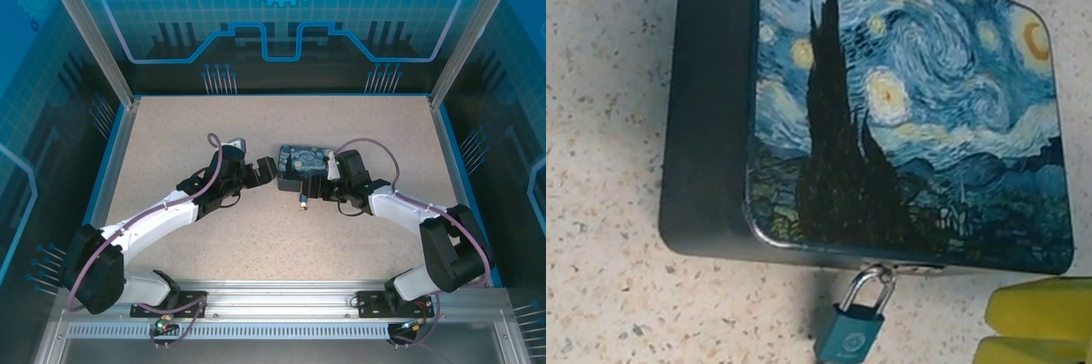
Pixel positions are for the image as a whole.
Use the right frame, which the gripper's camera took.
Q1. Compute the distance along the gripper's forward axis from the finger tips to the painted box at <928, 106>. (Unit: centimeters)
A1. 15.8 cm ahead.

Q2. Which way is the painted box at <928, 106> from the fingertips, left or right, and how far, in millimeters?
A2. It comes to 61 mm to the right.

